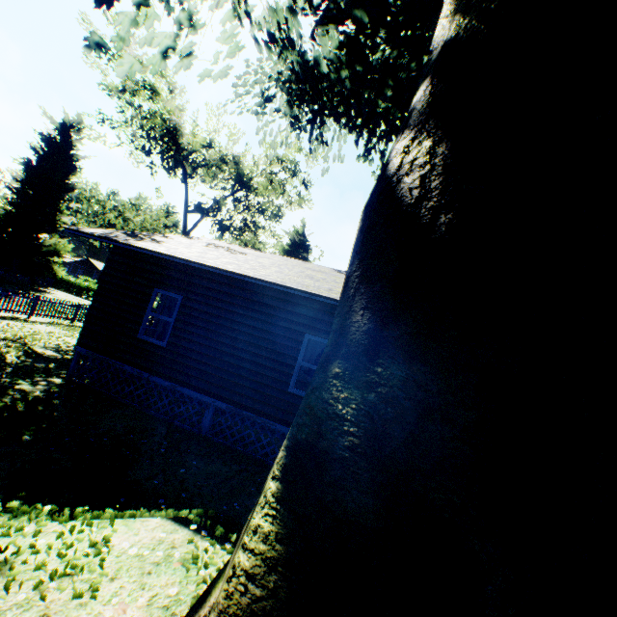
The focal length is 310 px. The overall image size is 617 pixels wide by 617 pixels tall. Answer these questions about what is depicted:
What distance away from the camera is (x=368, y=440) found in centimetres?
123

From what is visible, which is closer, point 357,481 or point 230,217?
point 357,481

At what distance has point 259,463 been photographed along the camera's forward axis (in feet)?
26.2

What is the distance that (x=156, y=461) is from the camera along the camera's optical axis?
657 cm

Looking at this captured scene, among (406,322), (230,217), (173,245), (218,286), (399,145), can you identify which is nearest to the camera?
(406,322)

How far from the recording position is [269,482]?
4.71 feet

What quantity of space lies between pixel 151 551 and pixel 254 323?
18.5ft

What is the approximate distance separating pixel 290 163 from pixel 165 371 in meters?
21.5

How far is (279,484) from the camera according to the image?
4.45 feet

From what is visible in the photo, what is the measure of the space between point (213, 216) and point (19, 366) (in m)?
17.5

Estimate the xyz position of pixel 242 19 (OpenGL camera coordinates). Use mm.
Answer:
(-1738, 7597, -8117)

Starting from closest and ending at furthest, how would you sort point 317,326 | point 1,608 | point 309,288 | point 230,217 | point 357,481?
point 357,481 < point 1,608 < point 309,288 < point 317,326 < point 230,217

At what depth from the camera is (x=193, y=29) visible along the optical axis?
739 cm

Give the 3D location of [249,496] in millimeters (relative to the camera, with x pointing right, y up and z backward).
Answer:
(-1211, -3849, -6301)

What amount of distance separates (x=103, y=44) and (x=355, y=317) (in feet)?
28.4

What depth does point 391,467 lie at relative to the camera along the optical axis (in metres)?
1.17

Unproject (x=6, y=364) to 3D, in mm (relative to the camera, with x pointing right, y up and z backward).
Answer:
(-9054, -1690, -9242)

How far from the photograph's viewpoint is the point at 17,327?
14.3 m

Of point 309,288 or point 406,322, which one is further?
point 309,288

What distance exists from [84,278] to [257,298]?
70.4 m

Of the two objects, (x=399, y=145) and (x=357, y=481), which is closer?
(x=357, y=481)

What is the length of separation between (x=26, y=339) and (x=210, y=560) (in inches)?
549

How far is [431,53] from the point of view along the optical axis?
2113 millimetres
